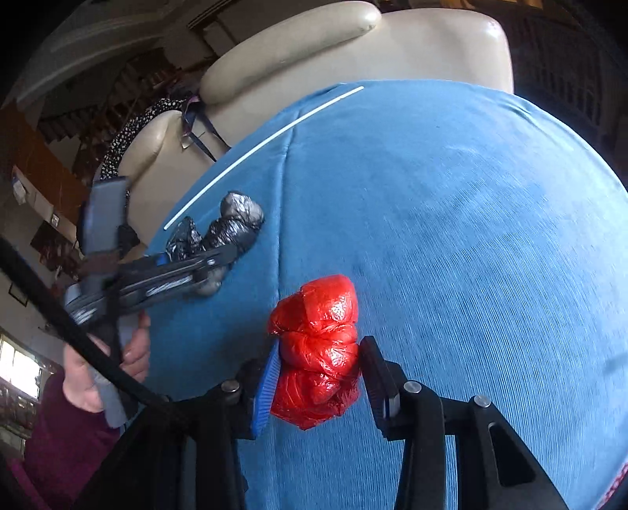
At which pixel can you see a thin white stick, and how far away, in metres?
(245, 157), 0.461 metres

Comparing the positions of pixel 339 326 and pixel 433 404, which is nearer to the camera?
pixel 433 404

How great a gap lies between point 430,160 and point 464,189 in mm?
60

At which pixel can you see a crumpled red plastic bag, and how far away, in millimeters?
(317, 349), 100 millimeters

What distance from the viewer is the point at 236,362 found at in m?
0.197

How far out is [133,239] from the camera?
3.120 ft

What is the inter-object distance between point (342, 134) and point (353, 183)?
5.54 inches

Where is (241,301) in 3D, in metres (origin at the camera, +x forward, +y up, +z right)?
(0.232, -0.025, -0.076)

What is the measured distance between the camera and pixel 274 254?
0.245 m

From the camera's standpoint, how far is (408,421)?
60 millimetres

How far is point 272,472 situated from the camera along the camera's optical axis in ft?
0.429

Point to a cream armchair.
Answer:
(353, 43)

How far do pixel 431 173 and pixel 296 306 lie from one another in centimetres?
19.6

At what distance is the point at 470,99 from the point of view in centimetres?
25.4

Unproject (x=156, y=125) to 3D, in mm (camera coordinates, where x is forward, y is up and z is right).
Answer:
(585, 536, -571)

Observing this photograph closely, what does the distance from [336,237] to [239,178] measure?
0.289 metres

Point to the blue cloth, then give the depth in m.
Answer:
(451, 235), 0.168 m

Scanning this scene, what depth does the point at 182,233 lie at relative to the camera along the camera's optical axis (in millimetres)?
233

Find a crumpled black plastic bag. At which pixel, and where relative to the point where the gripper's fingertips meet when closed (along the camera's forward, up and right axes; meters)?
[231, 225], offset (0.104, 0.089, -0.090)

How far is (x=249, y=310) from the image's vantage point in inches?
8.73

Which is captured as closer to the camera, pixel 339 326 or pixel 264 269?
pixel 339 326

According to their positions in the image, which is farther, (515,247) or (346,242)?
(346,242)
